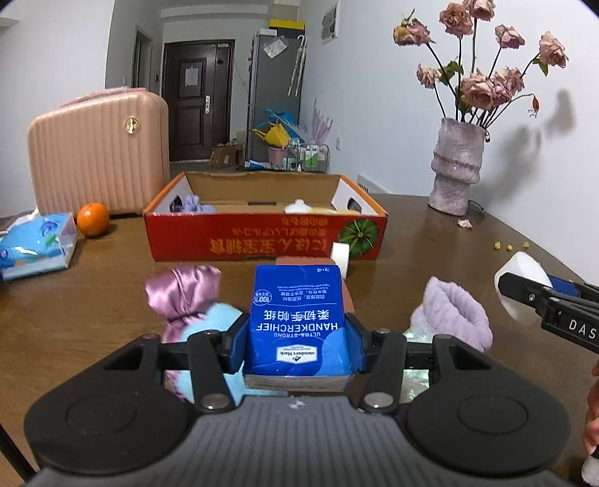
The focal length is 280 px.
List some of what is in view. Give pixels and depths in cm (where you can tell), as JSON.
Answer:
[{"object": "lilac fluffy band", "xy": [453, 315]}, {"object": "tissue pack", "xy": [34, 244]}, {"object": "pink satin pouch", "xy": [184, 292], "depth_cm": 21.6}, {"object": "brown table", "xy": [94, 292], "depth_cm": 27.4}, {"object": "blue handkerchief pack", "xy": [298, 318], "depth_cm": 13.9}, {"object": "open red cardboard box", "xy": [262, 240], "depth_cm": 35.7}]

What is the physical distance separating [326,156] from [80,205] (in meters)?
1.864

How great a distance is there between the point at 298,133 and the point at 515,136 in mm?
1950

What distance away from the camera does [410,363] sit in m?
0.094

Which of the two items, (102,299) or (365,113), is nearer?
(102,299)

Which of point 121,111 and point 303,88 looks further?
point 303,88

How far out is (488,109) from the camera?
39.6cm

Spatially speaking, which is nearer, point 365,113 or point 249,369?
point 249,369

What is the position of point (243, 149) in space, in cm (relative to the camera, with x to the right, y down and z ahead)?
(-82.5, -154.2, 401.8)

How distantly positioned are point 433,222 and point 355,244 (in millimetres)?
294

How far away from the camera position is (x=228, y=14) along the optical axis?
10.348ft

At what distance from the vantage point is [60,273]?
11.57 inches

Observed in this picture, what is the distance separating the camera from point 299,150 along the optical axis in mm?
1975

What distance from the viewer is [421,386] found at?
17.1 centimetres

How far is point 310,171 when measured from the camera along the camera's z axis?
2.028 meters

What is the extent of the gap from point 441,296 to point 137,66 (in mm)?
4052

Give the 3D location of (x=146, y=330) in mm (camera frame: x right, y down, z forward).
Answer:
(-152, 79, 242)

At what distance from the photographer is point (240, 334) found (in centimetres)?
11.8
